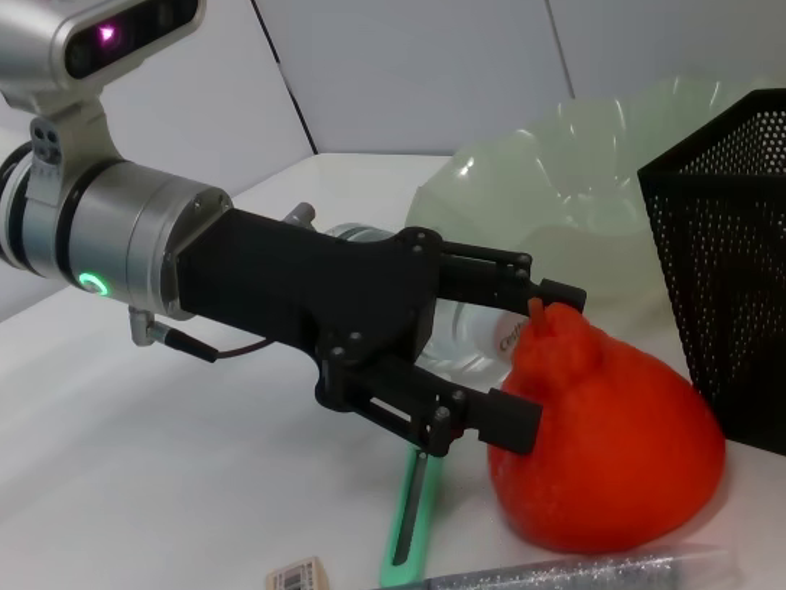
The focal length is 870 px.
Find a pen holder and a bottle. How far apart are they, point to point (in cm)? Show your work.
Pen holder: at (731, 195), depth ≈ 27.5 cm
Bottle: at (471, 343), depth ≈ 45.8 cm
Gap in the image plane ≈ 8.5 cm
Depth gap = 45.8 - 27.5 = 18.3 cm
Total distance = √(gap in the image plane² + depth gap²) = √(8.5² + 18.3²) = 20.2 cm
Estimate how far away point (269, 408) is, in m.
0.484
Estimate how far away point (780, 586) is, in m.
0.265
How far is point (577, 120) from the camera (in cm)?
58.0
